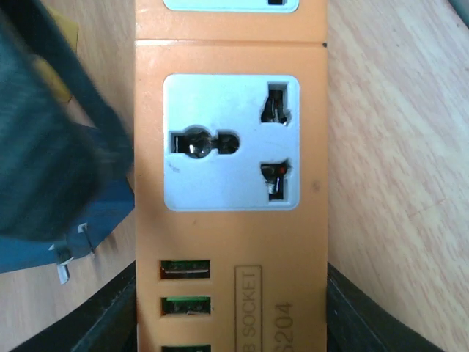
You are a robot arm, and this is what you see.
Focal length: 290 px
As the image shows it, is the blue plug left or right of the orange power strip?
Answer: left
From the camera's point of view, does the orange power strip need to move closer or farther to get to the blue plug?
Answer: farther
